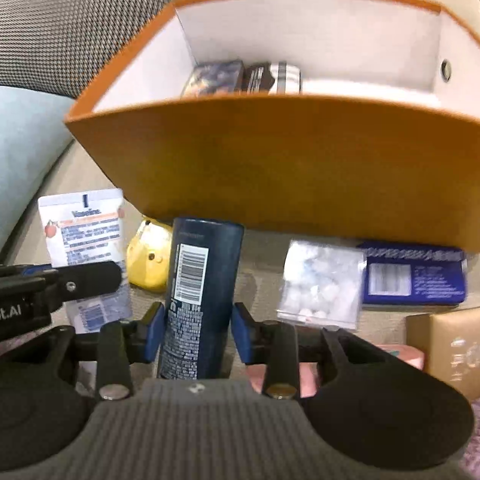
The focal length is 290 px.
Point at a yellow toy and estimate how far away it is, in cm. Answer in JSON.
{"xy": [150, 259], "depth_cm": 20.3}
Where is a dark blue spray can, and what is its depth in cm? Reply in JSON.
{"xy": [200, 282], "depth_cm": 12.2}
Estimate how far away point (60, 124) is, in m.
0.316
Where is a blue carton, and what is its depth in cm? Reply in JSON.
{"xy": [417, 278], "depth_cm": 14.5}
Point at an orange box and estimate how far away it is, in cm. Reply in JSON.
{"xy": [280, 168], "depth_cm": 14.1}
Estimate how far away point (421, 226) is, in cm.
14.4
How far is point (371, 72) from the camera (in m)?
0.236
